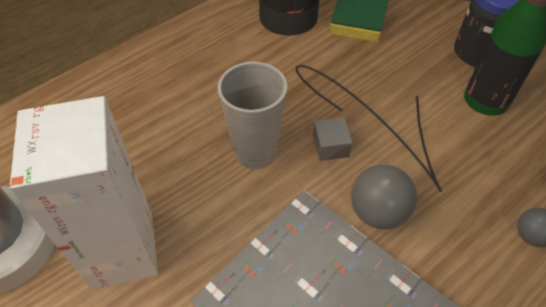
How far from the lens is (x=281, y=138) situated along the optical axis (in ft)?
1.96

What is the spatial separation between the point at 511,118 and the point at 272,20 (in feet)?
1.11

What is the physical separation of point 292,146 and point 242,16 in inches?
10.01

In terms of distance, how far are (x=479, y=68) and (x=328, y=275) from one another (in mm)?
309

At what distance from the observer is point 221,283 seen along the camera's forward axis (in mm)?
480

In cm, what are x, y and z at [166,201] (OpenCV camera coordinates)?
(-11.8, 5.3, 54.5)

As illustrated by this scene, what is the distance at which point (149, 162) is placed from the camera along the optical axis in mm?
576

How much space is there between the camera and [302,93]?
25.22 inches

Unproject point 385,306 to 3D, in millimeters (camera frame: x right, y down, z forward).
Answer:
(105, 143, 468)

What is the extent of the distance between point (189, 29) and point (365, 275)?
1.426ft

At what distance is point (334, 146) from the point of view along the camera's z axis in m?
0.56

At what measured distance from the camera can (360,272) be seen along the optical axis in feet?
1.60

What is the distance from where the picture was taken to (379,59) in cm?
67.7

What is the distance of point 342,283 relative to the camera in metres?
0.48
